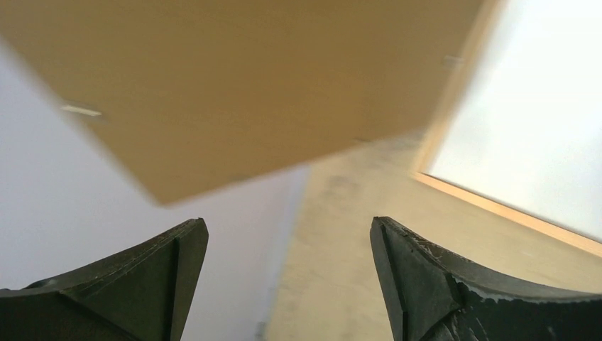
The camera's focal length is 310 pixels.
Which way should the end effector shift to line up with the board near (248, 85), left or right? left
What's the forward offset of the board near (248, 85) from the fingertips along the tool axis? 6.7 inches
